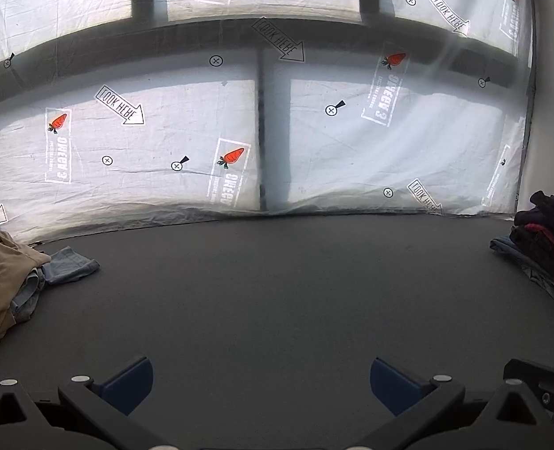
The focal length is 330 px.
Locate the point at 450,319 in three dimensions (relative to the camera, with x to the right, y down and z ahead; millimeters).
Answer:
(309, 155, 511)

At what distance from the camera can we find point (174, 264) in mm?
672

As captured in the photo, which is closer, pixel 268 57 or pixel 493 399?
pixel 493 399

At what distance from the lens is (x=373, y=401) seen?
0.37 meters

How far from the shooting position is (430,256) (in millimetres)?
708

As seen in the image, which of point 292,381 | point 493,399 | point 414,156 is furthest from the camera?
point 414,156

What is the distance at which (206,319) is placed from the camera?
1.687 ft

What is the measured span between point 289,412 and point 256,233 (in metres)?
0.49

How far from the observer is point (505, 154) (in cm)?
86.6

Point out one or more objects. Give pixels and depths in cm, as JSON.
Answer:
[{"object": "dark grey table", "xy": [262, 295], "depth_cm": 57.8}, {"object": "white printed sheet", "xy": [173, 158], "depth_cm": 80.6}]

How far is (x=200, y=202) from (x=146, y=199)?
0.499 feet

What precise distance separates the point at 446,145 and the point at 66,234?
3.709 ft

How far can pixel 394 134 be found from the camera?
0.84 m

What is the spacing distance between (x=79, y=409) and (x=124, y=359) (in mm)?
427

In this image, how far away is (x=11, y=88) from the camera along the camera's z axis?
62.4cm

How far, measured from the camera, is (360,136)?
828 millimetres

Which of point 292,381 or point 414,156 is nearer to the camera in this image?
point 292,381

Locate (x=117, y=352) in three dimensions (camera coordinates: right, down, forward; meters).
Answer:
(-0.247, 0.189, 0.438)
